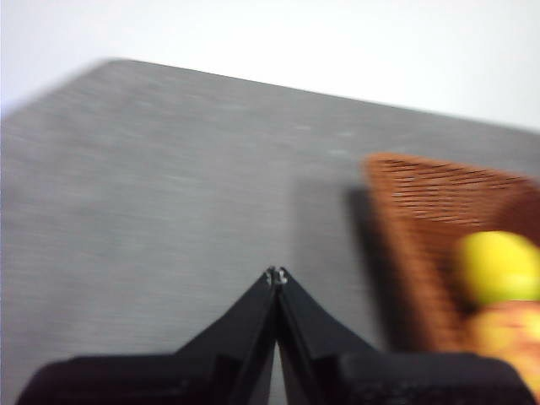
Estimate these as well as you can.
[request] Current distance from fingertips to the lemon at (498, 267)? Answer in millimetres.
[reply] 206 millimetres away.
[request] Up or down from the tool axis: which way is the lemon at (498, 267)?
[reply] Shift down.
